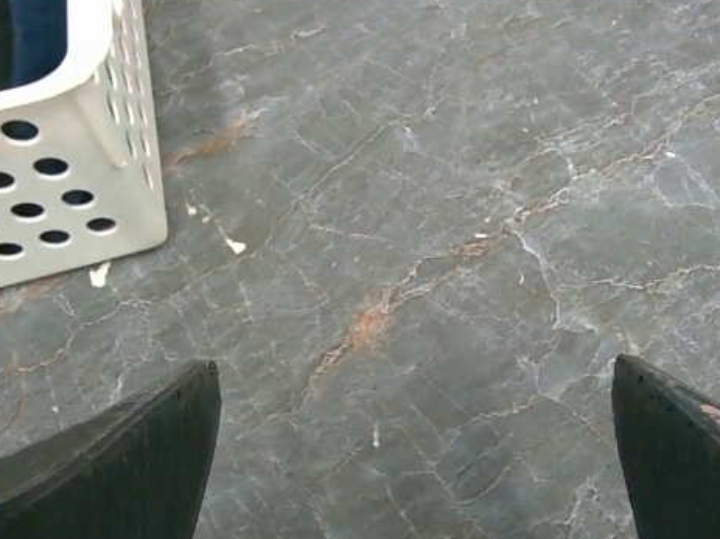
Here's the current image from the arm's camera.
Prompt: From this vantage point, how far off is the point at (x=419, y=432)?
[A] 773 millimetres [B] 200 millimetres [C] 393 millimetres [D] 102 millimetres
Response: B

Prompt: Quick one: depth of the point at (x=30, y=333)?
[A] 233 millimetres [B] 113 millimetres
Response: A

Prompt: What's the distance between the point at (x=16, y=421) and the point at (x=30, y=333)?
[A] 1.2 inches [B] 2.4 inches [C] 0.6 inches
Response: A

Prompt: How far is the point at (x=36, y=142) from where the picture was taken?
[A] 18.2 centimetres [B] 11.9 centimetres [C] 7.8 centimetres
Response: A

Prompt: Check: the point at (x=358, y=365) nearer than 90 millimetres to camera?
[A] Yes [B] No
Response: B

